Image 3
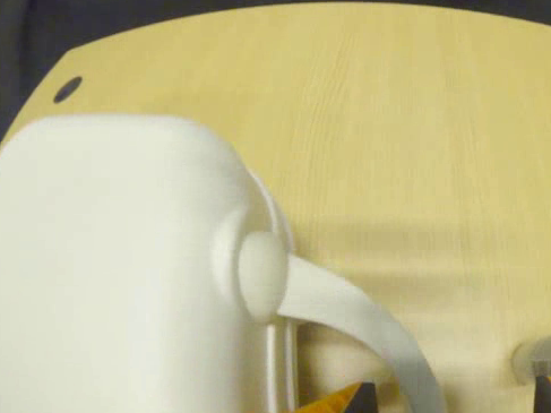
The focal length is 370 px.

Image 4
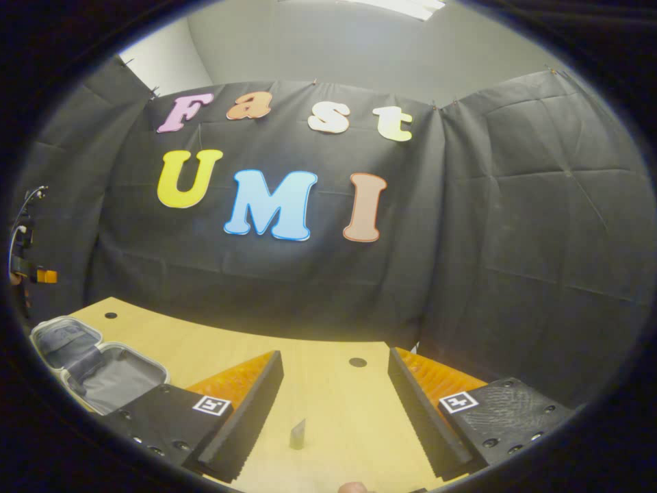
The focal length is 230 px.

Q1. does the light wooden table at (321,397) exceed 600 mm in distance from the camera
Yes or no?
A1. No.

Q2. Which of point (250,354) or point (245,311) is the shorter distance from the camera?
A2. Point (250,354).

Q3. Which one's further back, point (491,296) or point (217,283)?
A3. Point (217,283).

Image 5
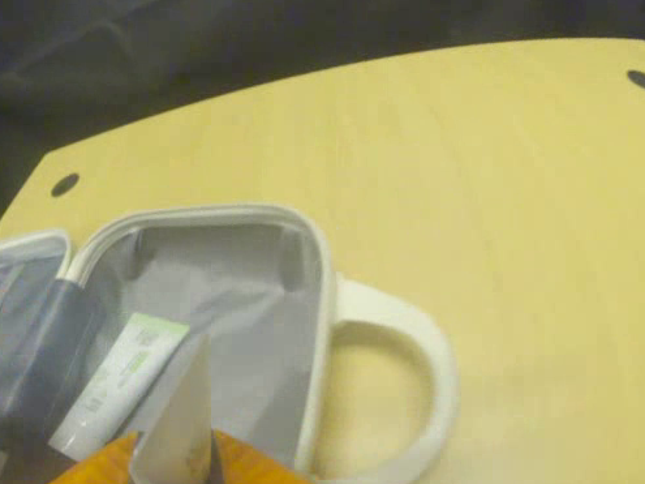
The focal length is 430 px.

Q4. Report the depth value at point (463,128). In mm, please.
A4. ~423 mm.

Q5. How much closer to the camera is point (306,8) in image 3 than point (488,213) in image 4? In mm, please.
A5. 93 mm.

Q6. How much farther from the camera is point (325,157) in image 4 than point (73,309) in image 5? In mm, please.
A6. 519 mm.

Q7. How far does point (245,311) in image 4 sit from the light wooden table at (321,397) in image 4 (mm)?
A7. ~473 mm.

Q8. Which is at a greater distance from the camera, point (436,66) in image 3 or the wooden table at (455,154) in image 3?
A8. Point (436,66) in image 3.

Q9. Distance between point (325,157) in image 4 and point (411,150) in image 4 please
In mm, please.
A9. ~376 mm.

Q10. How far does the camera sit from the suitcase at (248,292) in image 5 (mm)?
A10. ~301 mm.

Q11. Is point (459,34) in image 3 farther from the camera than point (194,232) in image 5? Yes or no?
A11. Yes.

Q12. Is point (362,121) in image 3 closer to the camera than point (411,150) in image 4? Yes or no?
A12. Yes.

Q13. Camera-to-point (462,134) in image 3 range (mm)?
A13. ~307 mm.

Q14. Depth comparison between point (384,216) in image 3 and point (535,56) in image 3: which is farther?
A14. Point (535,56) in image 3.

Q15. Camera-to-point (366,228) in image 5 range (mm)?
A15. ~356 mm.

